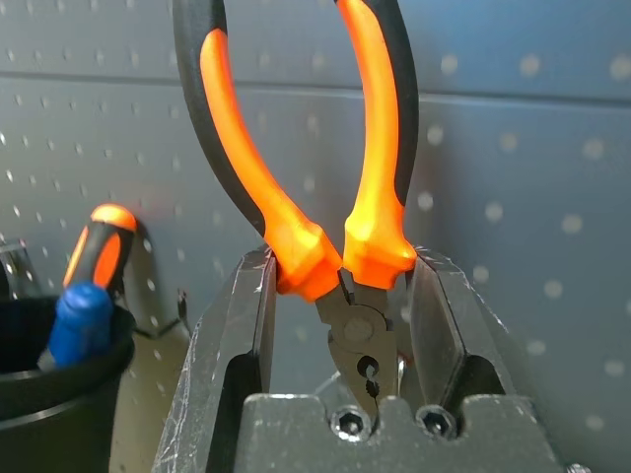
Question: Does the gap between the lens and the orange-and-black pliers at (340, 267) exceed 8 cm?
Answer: Yes.

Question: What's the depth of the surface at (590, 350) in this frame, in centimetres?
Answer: 13.8

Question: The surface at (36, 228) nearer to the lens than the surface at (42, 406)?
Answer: No.

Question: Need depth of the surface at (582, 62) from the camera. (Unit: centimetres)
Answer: 11.9

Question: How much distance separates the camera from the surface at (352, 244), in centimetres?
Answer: 10.1

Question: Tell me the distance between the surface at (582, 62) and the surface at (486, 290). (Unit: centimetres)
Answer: 8.1

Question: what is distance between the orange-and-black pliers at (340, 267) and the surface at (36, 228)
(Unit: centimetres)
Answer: 25.3

